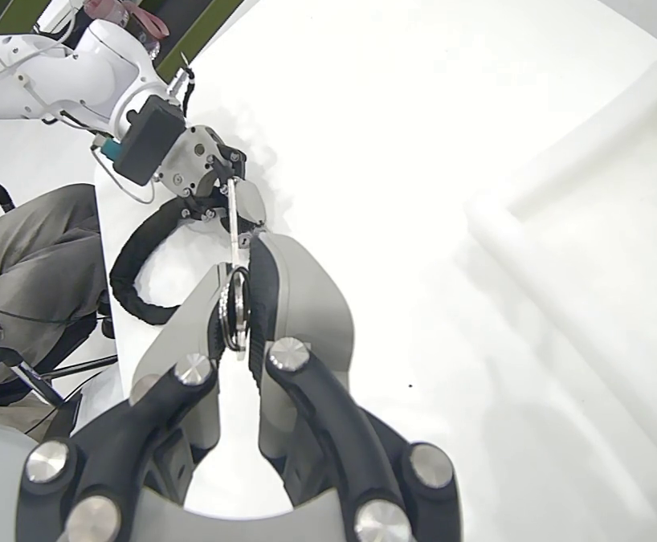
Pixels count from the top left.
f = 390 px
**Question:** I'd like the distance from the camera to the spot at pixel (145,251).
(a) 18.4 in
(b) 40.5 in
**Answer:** a

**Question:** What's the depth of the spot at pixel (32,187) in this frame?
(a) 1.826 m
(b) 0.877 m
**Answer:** a

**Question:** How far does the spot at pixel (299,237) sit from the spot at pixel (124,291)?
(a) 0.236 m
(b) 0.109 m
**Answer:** a

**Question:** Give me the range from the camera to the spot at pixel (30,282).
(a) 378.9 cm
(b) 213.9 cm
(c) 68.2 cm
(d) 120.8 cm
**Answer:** c

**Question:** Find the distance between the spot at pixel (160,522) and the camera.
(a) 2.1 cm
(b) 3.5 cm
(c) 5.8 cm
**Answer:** c

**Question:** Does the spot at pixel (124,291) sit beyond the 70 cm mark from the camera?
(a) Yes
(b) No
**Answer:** b

